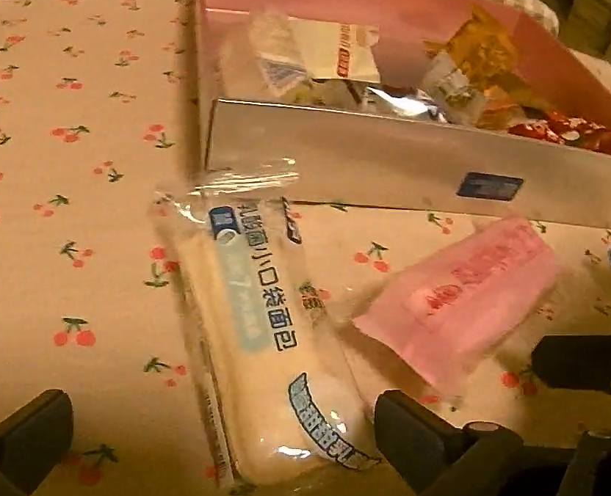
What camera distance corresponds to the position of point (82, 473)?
0.443ft

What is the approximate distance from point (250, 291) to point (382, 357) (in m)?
0.052

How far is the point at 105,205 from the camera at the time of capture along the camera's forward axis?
20.7 cm

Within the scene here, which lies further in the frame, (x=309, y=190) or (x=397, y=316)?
(x=309, y=190)

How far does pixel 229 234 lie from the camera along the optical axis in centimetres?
18.0

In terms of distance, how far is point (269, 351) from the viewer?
0.158 m

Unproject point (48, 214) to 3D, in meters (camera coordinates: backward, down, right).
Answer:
(-0.198, -0.014, -0.100)

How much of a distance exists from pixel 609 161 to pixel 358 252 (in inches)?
5.40

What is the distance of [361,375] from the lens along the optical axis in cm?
17.7

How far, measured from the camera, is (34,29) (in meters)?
0.293

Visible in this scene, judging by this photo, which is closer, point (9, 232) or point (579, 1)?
point (9, 232)

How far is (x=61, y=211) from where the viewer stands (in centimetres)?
20.0

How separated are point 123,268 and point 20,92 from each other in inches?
5.35

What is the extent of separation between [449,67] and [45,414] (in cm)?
23.9

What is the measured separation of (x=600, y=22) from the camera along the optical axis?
166.1 centimetres

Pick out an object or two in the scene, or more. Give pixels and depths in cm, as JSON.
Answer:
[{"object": "pink snack packet", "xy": [460, 308], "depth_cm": 17.2}, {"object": "white bread packet", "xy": [270, 330], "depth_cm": 16.2}, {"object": "pink-lined box", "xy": [430, 184], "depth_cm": 23.0}]

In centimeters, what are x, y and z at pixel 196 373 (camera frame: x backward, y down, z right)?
(-16.6, 4.0, -3.4)

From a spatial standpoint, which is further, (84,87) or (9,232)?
(84,87)
